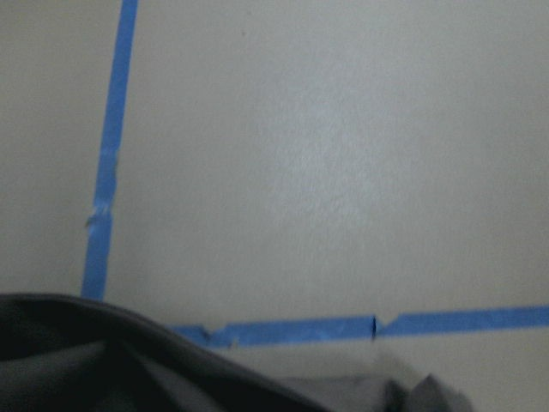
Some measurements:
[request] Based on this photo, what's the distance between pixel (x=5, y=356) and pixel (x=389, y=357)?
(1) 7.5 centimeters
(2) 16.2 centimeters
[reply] (2)
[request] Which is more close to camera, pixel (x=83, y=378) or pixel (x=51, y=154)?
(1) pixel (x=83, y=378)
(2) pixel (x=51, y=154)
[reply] (1)
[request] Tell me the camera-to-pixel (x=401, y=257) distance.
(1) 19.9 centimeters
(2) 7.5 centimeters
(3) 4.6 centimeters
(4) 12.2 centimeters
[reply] (1)
